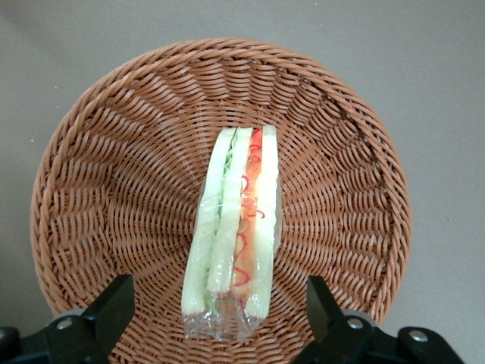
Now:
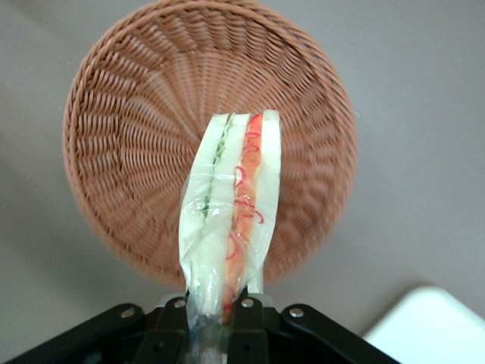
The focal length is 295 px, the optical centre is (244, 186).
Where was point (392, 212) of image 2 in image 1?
[418, 308]
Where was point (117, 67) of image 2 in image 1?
[126, 106]
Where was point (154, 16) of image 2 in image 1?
[191, 56]
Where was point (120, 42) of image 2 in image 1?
[140, 79]
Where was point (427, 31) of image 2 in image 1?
[470, 122]
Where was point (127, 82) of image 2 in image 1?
[134, 125]
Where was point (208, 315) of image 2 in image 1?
moved
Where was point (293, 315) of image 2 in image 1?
on the gripper
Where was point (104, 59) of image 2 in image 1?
[113, 96]
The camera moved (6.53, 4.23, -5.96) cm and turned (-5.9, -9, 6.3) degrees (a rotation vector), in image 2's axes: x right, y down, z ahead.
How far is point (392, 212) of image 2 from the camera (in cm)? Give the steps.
Match in image 1: (418, 308)
Lens distortion: small
Without the rotation = (418, 308) rotated by (5.9, 9, -6.3) degrees = (492, 262)
Parallax in x = 492 - 392 = 100 px
Pixels from centre = 492 - 244 = 248 px
Depth = (focal length * move right - pixels from centre * move ahead) / parallax = (295 * 6.53 - 248 * (-5.96)) / 100 = (1926.35 - (-1478.08)) / 100 = 3404.43 / 100 = 34.0 cm
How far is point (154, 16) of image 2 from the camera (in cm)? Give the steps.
Match in image 1: (191, 56)
Lens distortion: small
Without the rotation = (191, 56) rotated by (5.9, 9, -6.3) degrees = (220, 25)
Parallax in x = 220 - 154 = 66 px
Pixels from centre = 220 - 244 = -24 px
Depth = (focal length * move right - pixels from centre * move ahead) / parallax = (295 * 6.53 - (-24) * (-5.96)) / 66 = (1926.35 - 143.04) / 66 = 1783.31 / 66 = 27.0 cm
